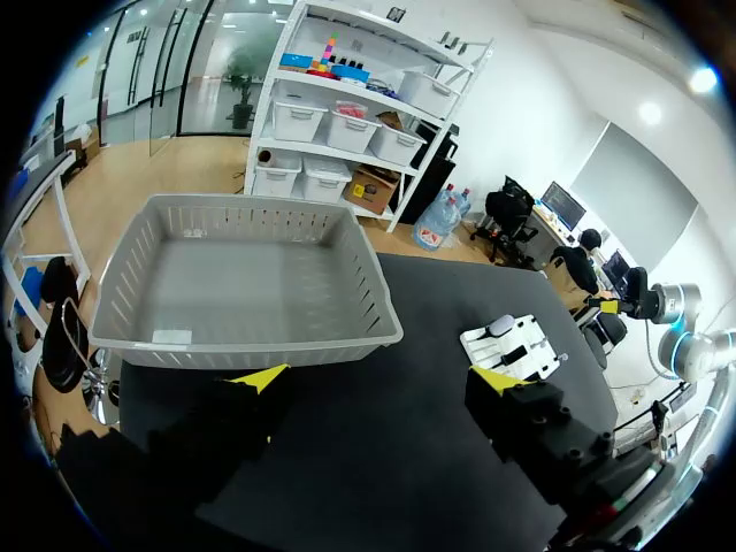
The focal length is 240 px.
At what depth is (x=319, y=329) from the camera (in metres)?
0.314

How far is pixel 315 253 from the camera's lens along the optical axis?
40.2 cm

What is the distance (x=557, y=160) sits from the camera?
224.3 centimetres

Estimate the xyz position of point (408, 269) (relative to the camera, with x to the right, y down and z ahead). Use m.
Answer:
(0.058, -0.022, 0.468)

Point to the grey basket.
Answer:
(247, 276)

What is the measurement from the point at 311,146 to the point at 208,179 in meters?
1.116

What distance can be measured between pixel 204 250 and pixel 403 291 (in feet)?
1.116

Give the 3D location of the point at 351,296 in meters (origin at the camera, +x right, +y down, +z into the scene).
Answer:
(-0.040, 0.022, 0.350)

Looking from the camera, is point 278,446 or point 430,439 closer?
point 278,446

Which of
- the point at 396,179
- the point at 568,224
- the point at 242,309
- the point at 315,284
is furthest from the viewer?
the point at 568,224

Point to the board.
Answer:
(515, 343)

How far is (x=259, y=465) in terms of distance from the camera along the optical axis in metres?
0.162

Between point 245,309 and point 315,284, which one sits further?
point 315,284

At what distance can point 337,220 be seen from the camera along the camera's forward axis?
1.289 feet

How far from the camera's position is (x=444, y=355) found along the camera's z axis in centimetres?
35.5

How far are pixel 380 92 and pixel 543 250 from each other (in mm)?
2547

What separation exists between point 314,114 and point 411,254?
1.249 m

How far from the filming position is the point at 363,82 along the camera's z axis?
102.8 cm

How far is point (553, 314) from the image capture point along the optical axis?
62.7cm
